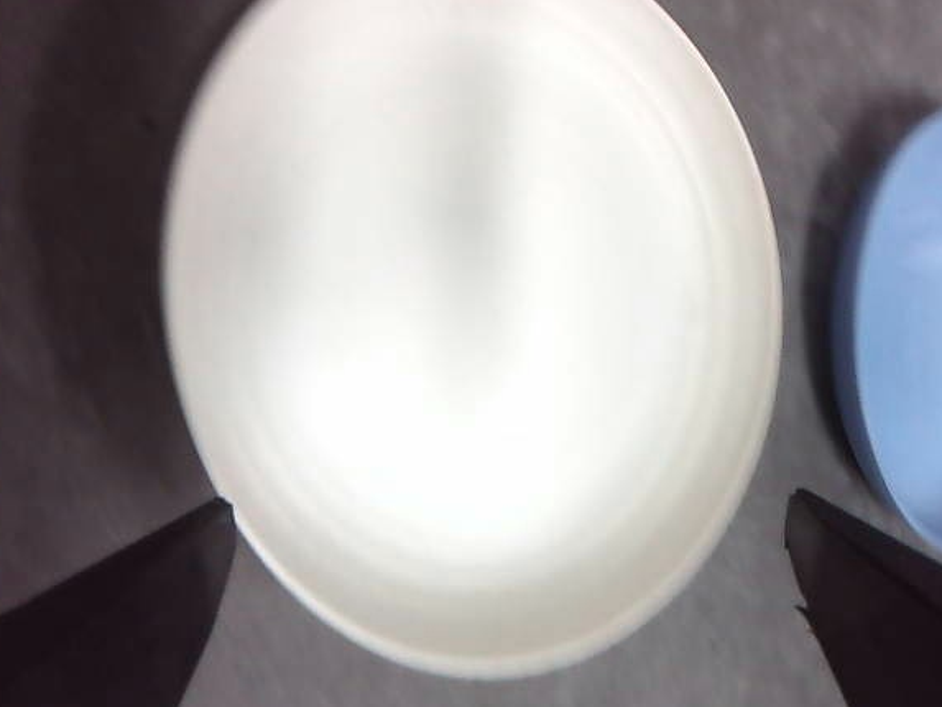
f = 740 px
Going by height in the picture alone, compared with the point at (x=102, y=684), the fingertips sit higher.
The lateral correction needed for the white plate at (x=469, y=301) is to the left.
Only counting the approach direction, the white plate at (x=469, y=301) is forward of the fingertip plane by 0.115 m.
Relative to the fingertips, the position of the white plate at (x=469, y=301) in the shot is higher.
